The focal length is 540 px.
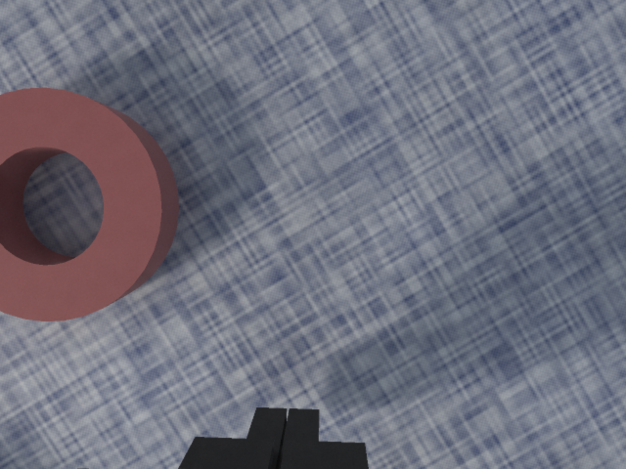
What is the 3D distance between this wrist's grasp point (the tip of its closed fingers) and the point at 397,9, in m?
0.128

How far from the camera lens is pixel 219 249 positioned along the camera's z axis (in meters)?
0.167

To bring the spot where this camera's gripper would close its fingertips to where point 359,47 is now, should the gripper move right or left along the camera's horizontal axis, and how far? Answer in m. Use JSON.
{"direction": "right", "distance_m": 0.021}

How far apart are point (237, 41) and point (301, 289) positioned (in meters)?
0.077

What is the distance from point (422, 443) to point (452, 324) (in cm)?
3.9

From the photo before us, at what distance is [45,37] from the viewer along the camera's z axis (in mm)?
162

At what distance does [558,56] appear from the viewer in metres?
0.162

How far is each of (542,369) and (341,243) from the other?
0.074 meters

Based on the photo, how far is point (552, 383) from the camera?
0.170 m

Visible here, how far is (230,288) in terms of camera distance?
0.551 ft

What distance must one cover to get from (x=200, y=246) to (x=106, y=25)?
71mm

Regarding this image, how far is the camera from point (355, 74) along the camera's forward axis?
163 millimetres

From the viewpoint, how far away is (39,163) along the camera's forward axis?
0.164 m

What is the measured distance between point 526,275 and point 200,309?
101 mm

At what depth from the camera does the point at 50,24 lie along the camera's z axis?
162 millimetres

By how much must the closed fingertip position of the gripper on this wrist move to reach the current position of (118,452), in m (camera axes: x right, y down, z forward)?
(-0.054, 0.012, 0.014)

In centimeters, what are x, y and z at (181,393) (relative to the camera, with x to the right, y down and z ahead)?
(-4.1, 5.0, 17.0)

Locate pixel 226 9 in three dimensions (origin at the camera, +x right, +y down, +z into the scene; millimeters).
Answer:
(-26, -67, 162)

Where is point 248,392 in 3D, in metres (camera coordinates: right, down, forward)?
(-0.020, 0.049, 0.170)

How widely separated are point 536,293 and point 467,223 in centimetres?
3.1

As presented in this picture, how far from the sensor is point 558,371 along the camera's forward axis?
6.68 inches
